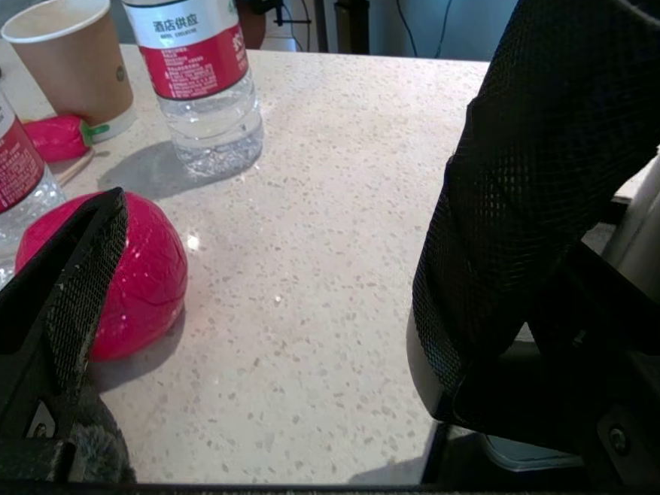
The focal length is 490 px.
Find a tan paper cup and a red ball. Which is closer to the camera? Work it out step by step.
Tan paper cup: at (69, 58), depth ≈ 34.6 cm
Red ball: at (144, 285), depth ≈ 21.1 cm
Depths: 21.1 < 34.6
Closer: red ball
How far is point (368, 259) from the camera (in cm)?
27.0
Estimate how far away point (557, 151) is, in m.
0.074
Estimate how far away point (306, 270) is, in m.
0.271
